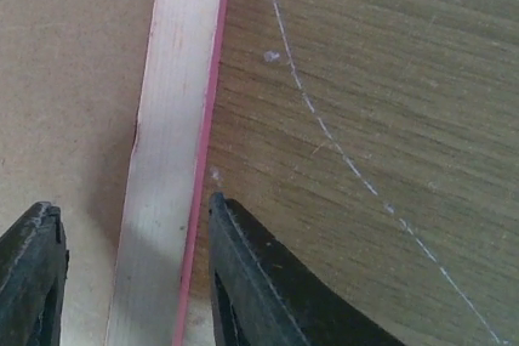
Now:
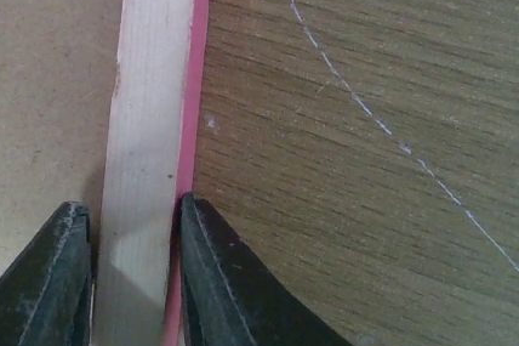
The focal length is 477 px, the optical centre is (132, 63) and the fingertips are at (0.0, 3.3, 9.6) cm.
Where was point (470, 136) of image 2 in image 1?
[445, 201]
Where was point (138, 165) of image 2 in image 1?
[153, 217]
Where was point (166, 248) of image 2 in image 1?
[176, 293]
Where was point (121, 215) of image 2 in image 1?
[135, 261]
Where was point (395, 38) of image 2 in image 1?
[383, 108]
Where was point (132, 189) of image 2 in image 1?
[146, 240]
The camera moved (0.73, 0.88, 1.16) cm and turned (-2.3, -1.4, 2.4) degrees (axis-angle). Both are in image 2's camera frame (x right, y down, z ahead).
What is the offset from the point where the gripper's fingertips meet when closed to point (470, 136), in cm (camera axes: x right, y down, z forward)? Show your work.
Match in image 1: (445, 201)
Lens distortion: small
Without the rotation = (445, 201) rotated by (2.3, 1.4, -2.4) degrees = (464, 169)
Shift in y = 169 - 136 = 33 px
Pixels from centre = 169 - 63 = 106 px
Depth = (focal length * move down - pixels from centre * move ahead) / shift = (477 * 0.88 - 106 * 1.16) / 33 = (419.76 - 122.96) / 33 = 296.8 / 33 = 9.0 cm
Right of the camera = (x - centre x) * depth / focal length = (470 - 132) * 9.0 / 477 = 6.4 cm
Down from the camera = (y - centre y) * depth / focal length = (136 - 63) * 9.0 / 477 = 1.4 cm
From the fingertips = (right, down, depth) - fingertips = (6.4, 1.4, 9.0) - (0.0, 3.3, 9.6) = (6.4, -1.9, -0.6) cm
Between the fingers? no
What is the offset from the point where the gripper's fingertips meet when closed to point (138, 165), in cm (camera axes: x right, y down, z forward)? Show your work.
Match in image 1: (153, 217)
Lens distortion: small
Without the rotation = (153, 217) rotated by (2.3, 1.4, -2.4) degrees = (170, 195)
Shift in x = 170 - 138 = 32 px
Pixels from centre = 170 - 132 = 38 px
Depth = (focal length * move right - pixels from centre * move ahead) / shift = (477 * 0.73 - 38 * 1.16) / 32 = (348.21 - 44.08) / 32 = 304.13 / 32 = 9.5 cm
Right of the camera = (x - centre x) * depth / focal length = (138 - 132) * 9.5 / 477 = 0.1 cm
Down from the camera = (y - centre y) * depth / focal length = (165 - 63) * 9.5 / 477 = 2.0 cm
From the fingertips = (right, down, depth) - fingertips = (0.1, 2.0, 9.5) - (0.0, 3.3, 9.6) = (0.1, -1.3, -0.1) cm
Between the fingers? maybe
